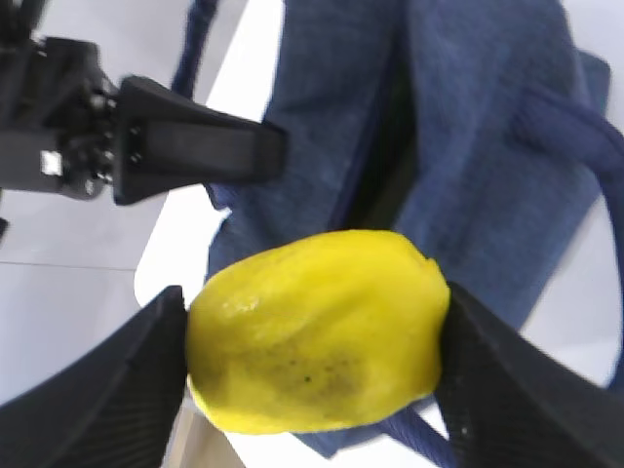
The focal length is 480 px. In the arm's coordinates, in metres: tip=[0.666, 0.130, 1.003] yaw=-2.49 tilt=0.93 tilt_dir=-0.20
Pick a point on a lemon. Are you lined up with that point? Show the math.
Lemon: pixel (318, 331)
Going straight down, the gripper lands at: (309, 316)
Gap right in the image ≈ 0.015 m
Gap up in the image ≈ -0.002 m
Image right, in the arm's axes = (cos(yaw), sin(yaw)) = (cos(-2.49), sin(-2.49)) = (-0.795, -0.606)
Image up, in the arm's axes = (-sin(yaw), cos(yaw)) = (0.606, -0.795)
Move = gap right × image right + gap up × image up = 0.015 × (-0.795, -0.606) + (-0.002) × (0.606, -0.795) = (-0.013, -0.007) m
Goal = tip + move = (0.666, 0.130) + (-0.013, -0.007) = (0.653, 0.123) m
Distance to move = √((-0.013)² + (-0.007)²) = 0.015 m
Lined up (within 0.02 m)? 0.015 < 0.02, so yes
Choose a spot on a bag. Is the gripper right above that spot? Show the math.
Bag: pixel (459, 145)
Going straight down, the gripper lands at: (309, 316)
Gap right in the image ≈ 0.016 m
Gap up in the image ≈ 0.062 m
Image right, in the arm's axes = (cos(yaw), sin(yaw)) = (cos(-2.49), sin(-2.49)) = (-0.795, -0.606)
Image up, in the arm's axes = (-sin(yaw), cos(yaw)) = (0.606, -0.795)
Move = gap right × image right + gap up × image up = 0.016 × (-0.795, -0.606) + 0.062 × (0.606, -0.795) = (0.025, -0.059) m
Goal = tip + move = (0.666, 0.130) + (0.025, -0.059) = (0.691, 0.071) m
Distance to move = √(0.025² + (-0.059)²) = 0.064 m
Lined up (within 0.02 m)? 0.064 ≥ 0.02, so no
